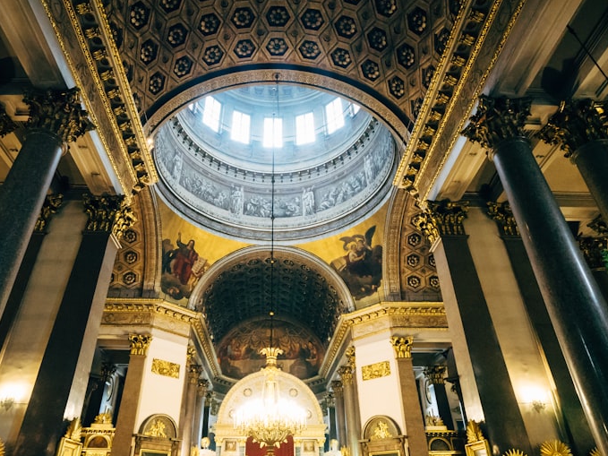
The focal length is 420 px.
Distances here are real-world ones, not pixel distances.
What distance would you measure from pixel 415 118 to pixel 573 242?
4.61m

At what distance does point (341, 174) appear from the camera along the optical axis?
18471 mm

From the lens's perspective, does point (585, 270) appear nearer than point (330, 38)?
Yes

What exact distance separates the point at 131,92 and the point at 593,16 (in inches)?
305

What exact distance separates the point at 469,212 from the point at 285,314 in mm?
16137

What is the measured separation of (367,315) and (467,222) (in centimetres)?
735

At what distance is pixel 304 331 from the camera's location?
79.8 feet

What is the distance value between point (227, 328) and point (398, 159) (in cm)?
1438

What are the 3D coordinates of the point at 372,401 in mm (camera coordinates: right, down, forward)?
(2278, 5854, 14594)

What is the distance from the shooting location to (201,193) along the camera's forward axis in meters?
17.4

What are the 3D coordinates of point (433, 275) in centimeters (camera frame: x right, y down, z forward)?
(462, 168, 1551)

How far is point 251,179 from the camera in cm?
1935

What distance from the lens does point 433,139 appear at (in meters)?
8.98

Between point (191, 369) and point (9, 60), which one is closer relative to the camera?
point (9, 60)

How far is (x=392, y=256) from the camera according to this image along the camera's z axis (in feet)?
51.4

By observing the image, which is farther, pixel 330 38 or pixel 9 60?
pixel 330 38

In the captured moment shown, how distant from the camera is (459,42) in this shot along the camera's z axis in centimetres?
733

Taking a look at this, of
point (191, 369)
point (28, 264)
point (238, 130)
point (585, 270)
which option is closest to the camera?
point (585, 270)

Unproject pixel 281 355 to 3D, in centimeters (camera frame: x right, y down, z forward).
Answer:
(-138, 735, 2454)

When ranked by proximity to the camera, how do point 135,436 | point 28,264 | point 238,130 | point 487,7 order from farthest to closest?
point 238,130 > point 135,436 > point 28,264 > point 487,7

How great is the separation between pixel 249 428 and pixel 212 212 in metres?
8.32

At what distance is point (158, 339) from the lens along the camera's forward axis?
47.8ft

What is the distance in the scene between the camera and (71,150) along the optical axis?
7731 millimetres
